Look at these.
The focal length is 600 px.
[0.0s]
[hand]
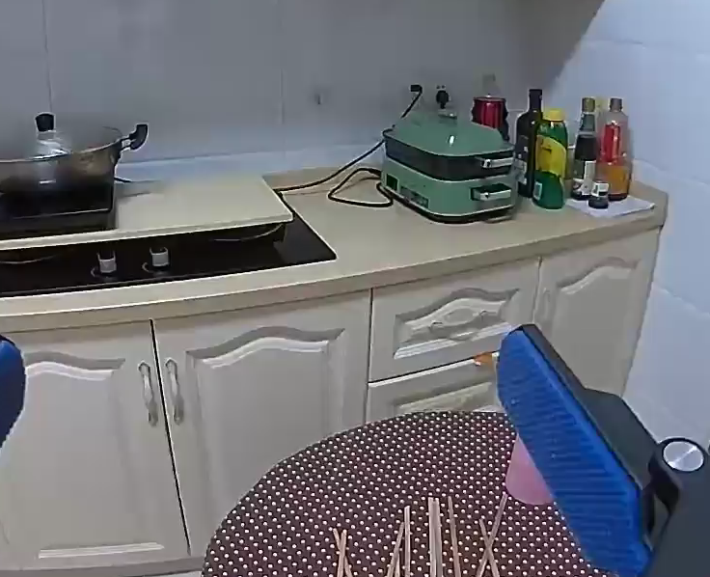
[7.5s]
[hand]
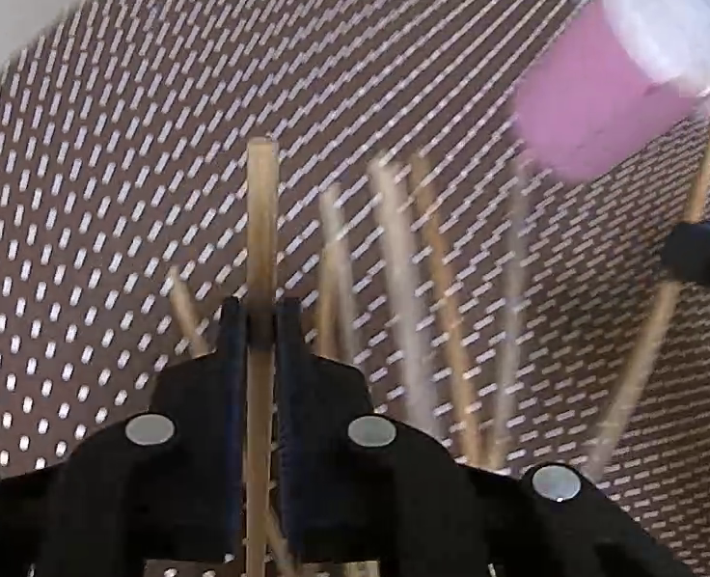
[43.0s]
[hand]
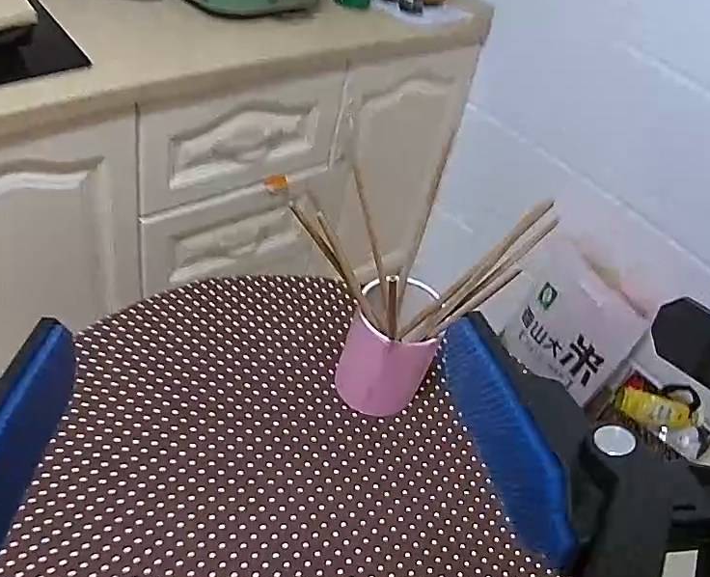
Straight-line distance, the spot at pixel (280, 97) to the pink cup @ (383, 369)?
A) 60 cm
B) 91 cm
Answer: A
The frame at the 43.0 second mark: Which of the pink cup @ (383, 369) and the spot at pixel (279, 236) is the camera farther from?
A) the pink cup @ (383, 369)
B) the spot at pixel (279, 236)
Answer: B
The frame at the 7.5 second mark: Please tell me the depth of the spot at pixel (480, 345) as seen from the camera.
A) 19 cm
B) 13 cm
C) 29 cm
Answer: C
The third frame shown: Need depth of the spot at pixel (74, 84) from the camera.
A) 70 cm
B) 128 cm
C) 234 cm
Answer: A
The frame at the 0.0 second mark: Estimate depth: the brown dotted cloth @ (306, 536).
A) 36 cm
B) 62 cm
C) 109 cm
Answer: B
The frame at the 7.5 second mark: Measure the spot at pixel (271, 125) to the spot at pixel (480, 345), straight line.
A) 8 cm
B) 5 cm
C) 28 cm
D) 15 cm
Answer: D
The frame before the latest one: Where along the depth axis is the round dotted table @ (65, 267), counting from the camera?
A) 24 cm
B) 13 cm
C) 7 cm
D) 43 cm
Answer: A
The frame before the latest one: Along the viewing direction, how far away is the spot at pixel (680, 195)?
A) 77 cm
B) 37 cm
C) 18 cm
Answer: B
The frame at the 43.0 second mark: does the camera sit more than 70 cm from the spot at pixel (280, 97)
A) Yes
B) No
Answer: A
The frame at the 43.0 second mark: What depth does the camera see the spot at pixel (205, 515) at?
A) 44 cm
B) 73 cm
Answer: A
